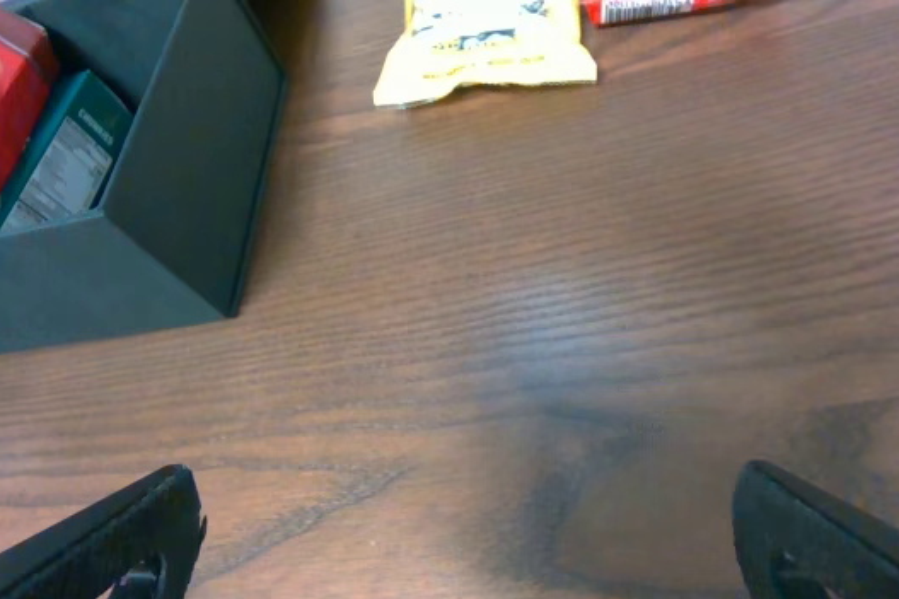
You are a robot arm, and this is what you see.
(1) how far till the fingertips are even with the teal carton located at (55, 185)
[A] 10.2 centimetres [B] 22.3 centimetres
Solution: [B]
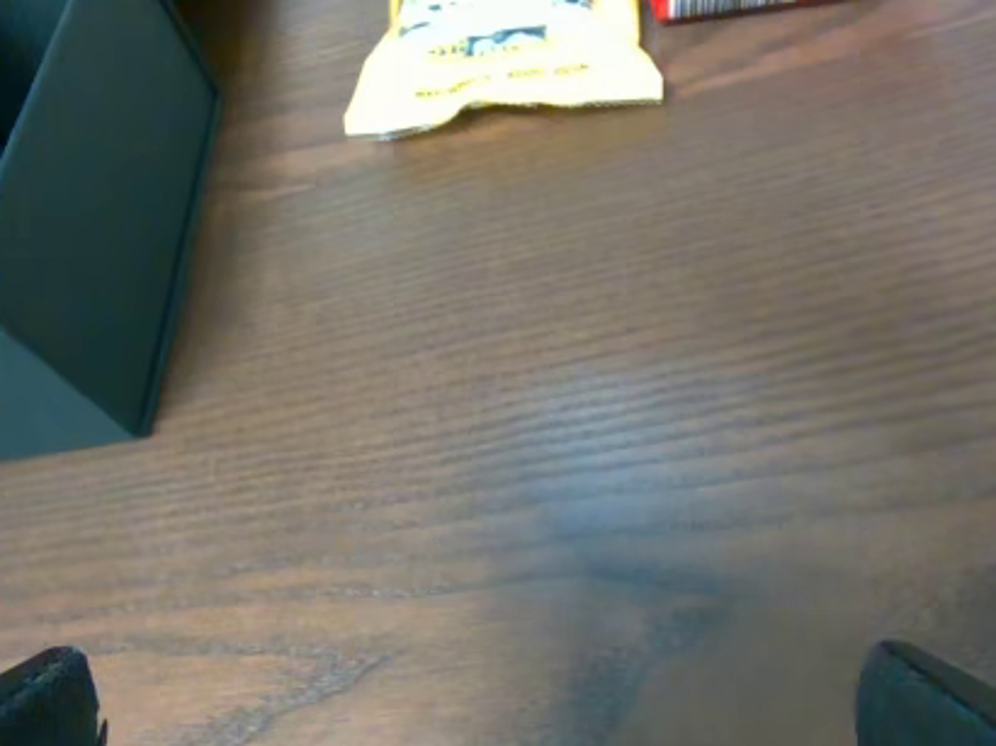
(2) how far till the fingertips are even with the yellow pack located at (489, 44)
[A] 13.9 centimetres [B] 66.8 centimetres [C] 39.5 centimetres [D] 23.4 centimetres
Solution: [D]
